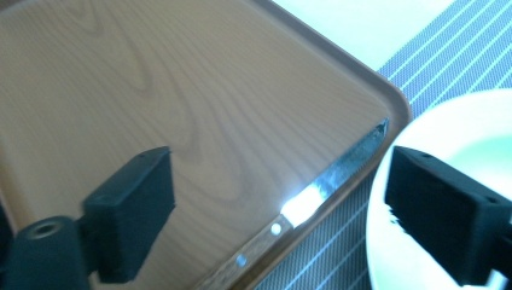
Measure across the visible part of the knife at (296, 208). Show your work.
Actual size ≈ 1.6 cm
Endpoints: (289, 199), (305, 219)
Size in the image = √((305 - 289)² + (219 - 199)²) = 26 px
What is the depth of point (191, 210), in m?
0.177
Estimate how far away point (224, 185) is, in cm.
18.3
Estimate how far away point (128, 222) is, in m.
0.066
